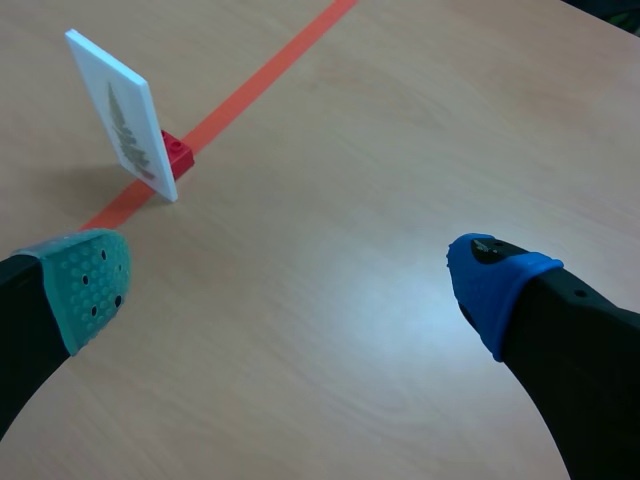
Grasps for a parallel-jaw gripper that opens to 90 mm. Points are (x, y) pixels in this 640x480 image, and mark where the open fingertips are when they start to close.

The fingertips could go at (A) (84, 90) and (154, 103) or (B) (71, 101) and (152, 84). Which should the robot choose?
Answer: B

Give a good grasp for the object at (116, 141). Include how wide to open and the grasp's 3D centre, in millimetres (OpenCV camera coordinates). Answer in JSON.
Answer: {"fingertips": [[90, 117], [146, 77]], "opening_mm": 44, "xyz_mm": [-127, -87, 238]}

